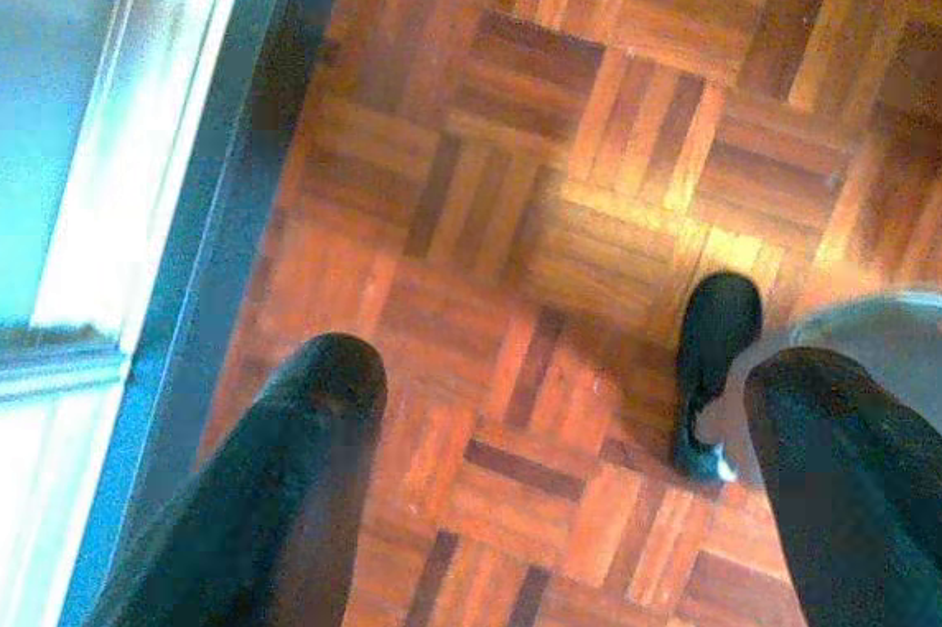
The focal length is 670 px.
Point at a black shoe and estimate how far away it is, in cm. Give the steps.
Position in the image: (725, 315)
Edges: (686, 472), (734, 274)
Span in pixels = sqrt((734 - 686)^2 + (472 - 274)^2) = 204 px
Real span: about 19.5 cm
Distance from the camera = focal length * real span / span in pixels = 670 * 19.5 / 204 = 64.0 cm
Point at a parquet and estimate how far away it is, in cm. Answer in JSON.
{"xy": [550, 134], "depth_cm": 64.1}
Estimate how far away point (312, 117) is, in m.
0.667
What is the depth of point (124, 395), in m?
0.613
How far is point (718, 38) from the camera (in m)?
0.615
